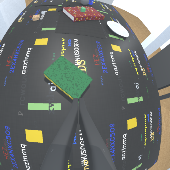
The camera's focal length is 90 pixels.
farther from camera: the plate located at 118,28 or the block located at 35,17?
the plate
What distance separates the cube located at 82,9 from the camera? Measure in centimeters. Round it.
33 centimeters
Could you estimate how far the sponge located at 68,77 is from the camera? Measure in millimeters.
215 millimeters
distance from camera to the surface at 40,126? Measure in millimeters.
181 millimeters
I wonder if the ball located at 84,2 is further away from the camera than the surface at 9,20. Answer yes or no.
no
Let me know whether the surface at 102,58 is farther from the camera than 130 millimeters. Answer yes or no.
yes
